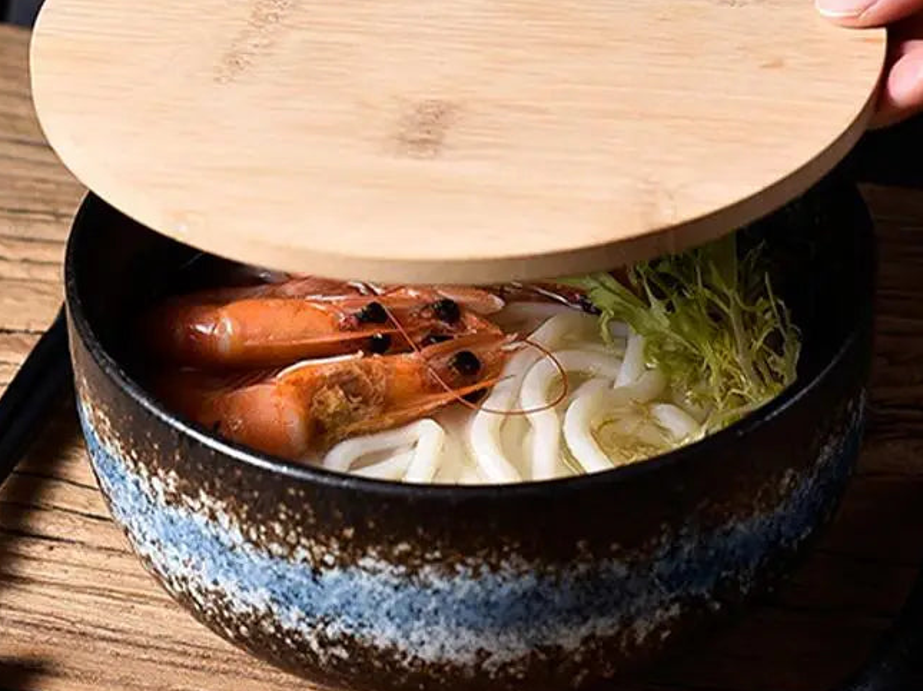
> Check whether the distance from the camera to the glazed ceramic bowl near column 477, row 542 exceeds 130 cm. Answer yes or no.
No
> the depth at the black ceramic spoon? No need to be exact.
Around 63 cm
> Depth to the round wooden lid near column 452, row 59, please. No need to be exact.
Around 61 cm
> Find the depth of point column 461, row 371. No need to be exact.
Around 65 cm
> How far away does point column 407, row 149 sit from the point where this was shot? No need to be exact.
Around 59 cm
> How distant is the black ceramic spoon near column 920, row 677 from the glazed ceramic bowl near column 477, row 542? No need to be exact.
Around 11 cm
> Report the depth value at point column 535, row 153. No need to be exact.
Around 59 cm
